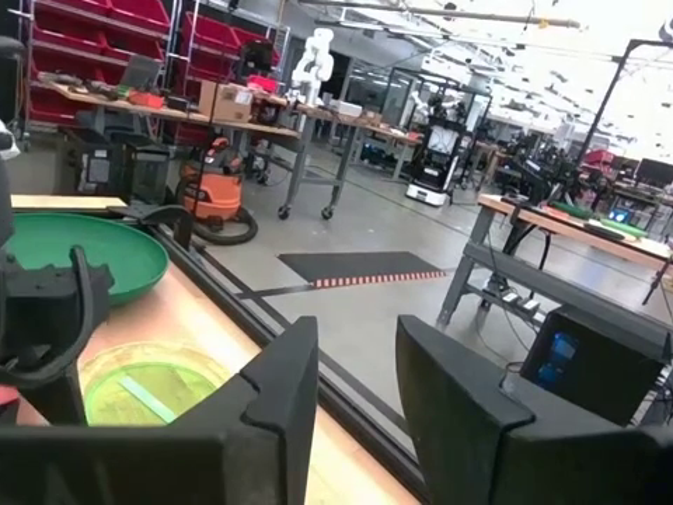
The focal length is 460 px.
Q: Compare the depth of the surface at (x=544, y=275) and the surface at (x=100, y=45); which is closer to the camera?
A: the surface at (x=544, y=275)
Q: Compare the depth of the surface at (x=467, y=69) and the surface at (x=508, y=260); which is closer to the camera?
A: the surface at (x=508, y=260)
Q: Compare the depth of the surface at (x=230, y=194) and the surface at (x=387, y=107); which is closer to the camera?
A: the surface at (x=230, y=194)
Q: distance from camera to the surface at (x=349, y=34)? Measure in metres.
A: 5.73 metres
